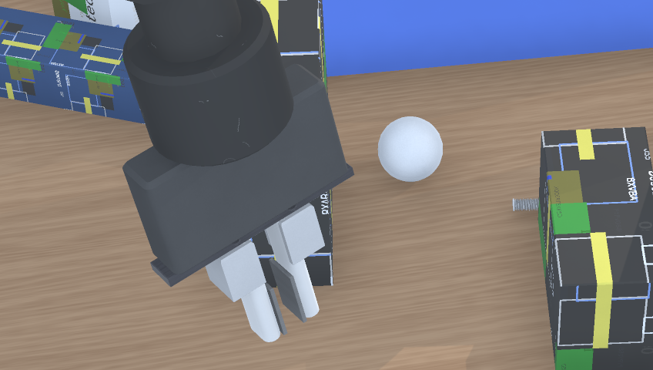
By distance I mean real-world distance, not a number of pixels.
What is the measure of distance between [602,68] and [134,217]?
12.55 inches

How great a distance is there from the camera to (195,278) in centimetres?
126.7

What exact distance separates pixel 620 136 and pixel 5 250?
37.4 cm

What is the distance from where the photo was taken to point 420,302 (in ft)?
4.089

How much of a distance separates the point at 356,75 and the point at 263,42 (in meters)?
0.403

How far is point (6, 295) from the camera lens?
1265 millimetres

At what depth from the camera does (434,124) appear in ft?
4.425

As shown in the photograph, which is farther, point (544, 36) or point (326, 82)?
point (544, 36)

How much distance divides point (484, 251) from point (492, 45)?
16.7 cm

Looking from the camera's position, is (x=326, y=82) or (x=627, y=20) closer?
(x=326, y=82)

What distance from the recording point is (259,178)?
1042 mm

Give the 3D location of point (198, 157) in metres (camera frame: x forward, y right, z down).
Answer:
(1.001, -0.060, -0.013)

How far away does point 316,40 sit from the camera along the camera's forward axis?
116.5cm

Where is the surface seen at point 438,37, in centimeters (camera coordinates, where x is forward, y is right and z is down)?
(136.7, 7.2, -9.4)

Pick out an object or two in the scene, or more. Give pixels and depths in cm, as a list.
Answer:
- ball (410, 149): 128.6 cm

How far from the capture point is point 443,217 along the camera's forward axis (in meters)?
1.292

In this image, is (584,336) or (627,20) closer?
(584,336)

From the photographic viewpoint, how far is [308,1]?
46.75 inches
